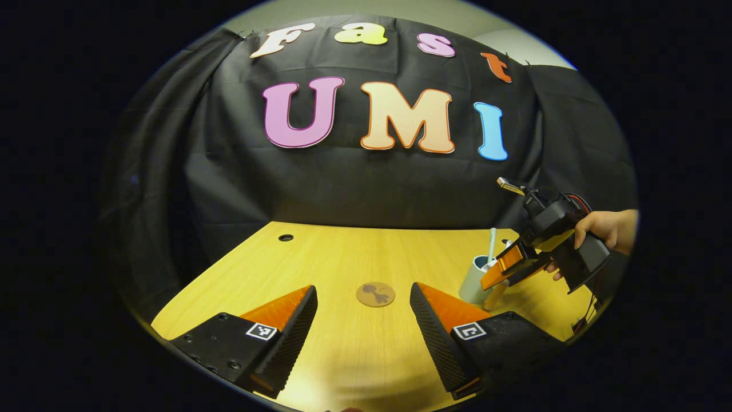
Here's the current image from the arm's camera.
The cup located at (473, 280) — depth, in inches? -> about 11.4 in
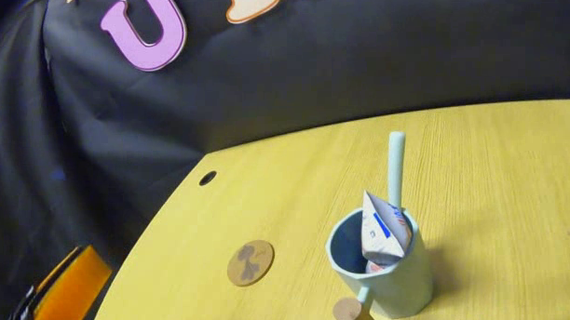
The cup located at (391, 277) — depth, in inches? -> about 7.5 in
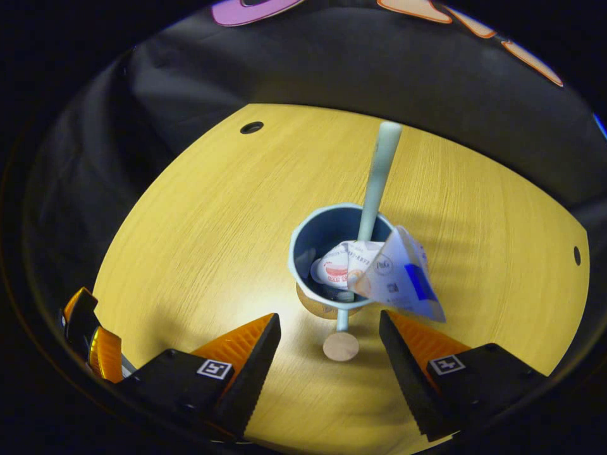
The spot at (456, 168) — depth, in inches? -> about 11.7 in
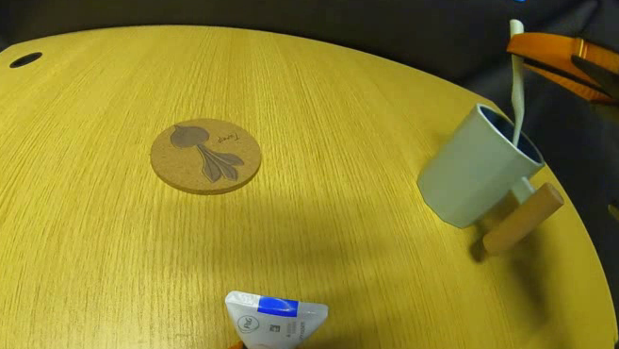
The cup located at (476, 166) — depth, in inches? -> about 8.0 in
